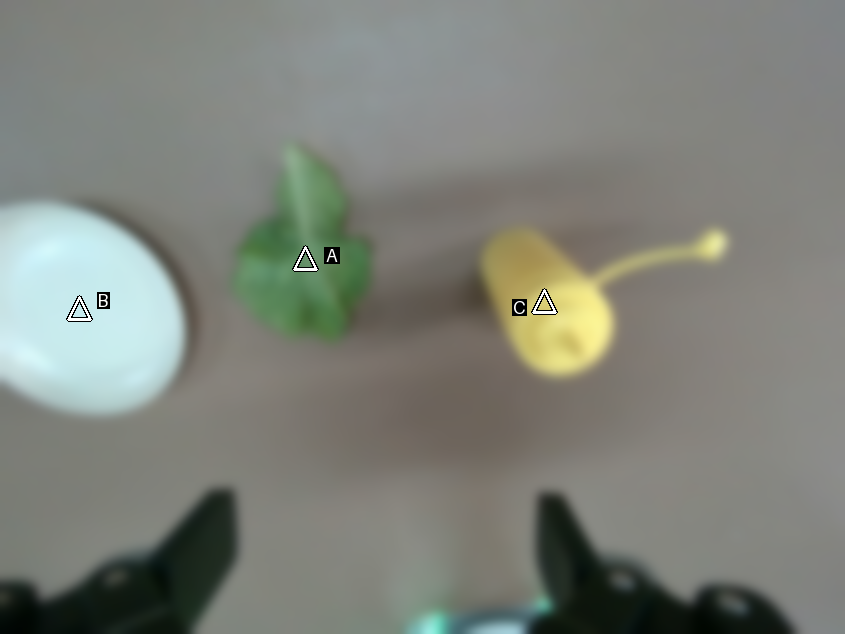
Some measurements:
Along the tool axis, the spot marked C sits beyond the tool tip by 0.150m.
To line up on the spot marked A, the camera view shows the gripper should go up.
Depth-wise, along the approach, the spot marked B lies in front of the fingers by 0.314m.
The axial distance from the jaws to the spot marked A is 0.289m.
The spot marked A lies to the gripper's left.
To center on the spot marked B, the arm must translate left.
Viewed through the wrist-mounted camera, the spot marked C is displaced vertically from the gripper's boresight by 0.053m up.
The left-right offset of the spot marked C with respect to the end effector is 0.084m to the right.
